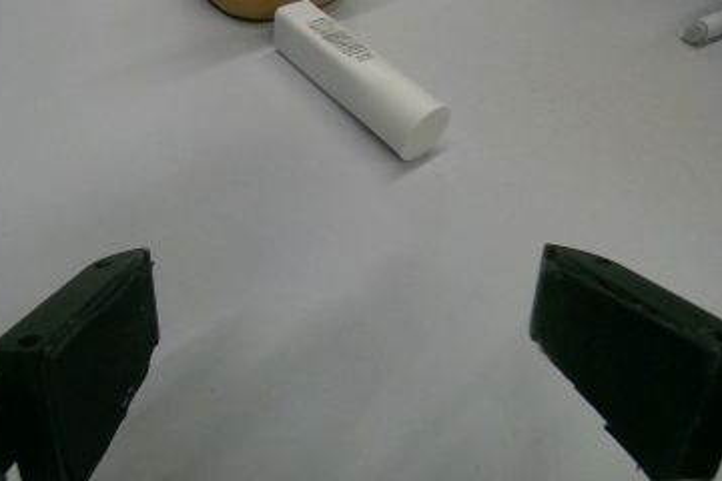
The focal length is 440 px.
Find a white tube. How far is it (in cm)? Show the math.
Pixel: (404, 115)
Opposite edges: (337, 99), (375, 55)
Span in pixels = sqrt((375 - 337)^2 + (99 - 55)^2) = 58 px
Physical span: about 2.2 cm
Distance from the camera = focal length * physical span / span in pixels = 440 * 2.2 / 58 = 16.7 cm
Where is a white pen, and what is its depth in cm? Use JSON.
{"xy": [692, 37], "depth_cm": 25.0}
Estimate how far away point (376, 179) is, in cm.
16.4
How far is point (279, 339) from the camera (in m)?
0.12
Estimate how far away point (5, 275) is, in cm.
12.7
